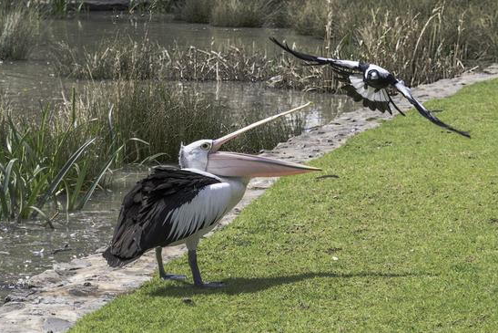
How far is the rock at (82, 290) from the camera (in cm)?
581.2
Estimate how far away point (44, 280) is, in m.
6.297
